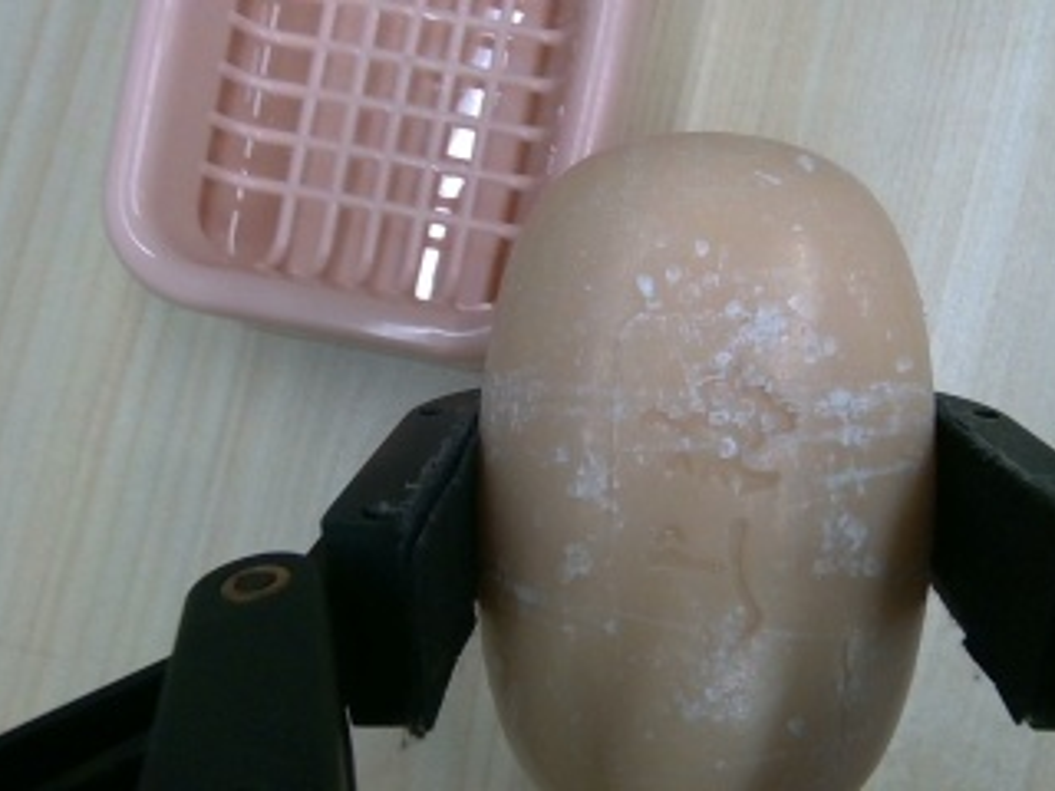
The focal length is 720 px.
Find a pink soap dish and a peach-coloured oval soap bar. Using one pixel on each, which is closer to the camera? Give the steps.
Pink soap dish: pixel (347, 130), depth ~ 14.0 cm
Peach-coloured oval soap bar: pixel (707, 393), depth ~ 7.4 cm
Compare the depths: 7.4 < 14.0
Answer: peach-coloured oval soap bar
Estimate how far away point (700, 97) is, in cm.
15.5
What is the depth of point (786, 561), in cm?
7.4
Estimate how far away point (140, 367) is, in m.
0.157
